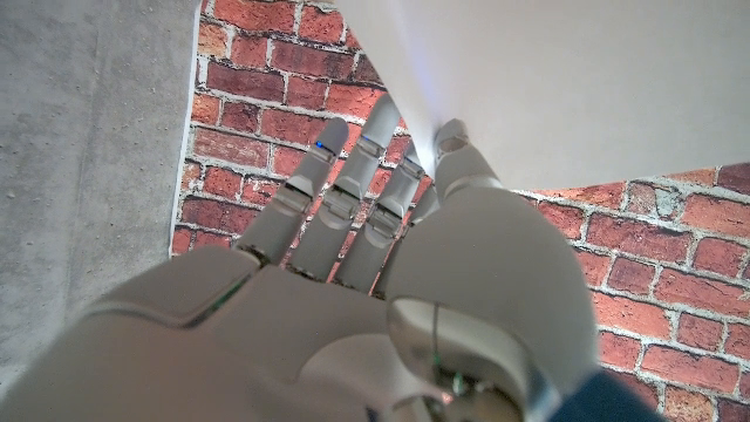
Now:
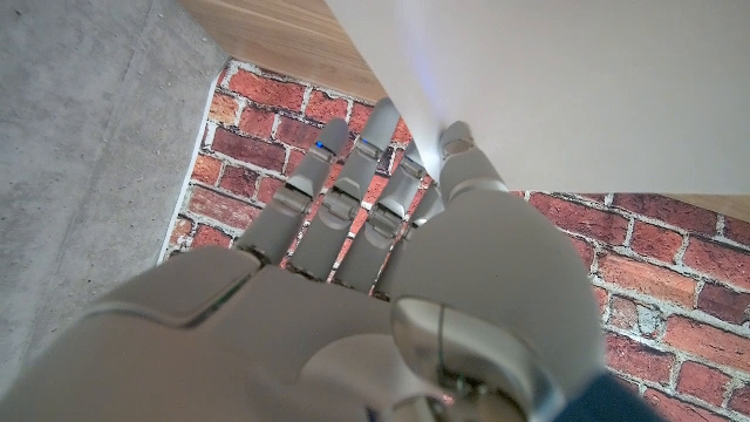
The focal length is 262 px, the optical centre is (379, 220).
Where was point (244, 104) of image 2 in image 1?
[233, 33]
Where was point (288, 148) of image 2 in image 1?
[286, 75]
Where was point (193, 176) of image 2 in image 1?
[193, 118]
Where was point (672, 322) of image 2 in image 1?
[691, 202]
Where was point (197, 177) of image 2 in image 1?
[197, 119]
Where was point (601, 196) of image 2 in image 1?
hidden
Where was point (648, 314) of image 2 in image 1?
[667, 197]
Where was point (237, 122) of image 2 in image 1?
[228, 54]
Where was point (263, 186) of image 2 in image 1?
[265, 119]
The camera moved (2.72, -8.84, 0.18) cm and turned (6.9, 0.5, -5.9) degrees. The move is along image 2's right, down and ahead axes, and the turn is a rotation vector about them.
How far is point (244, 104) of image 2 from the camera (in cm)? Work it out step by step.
Same point in image 1: (233, 33)
Lens distortion: small, but non-square pixels can throw off triangulation
Estimated depth ≈ 61.1 cm
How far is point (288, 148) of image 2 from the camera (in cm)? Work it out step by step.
Same point in image 1: (286, 75)
Lens distortion: small, but non-square pixels can throw off triangulation
Estimated depth ≈ 59.6 cm
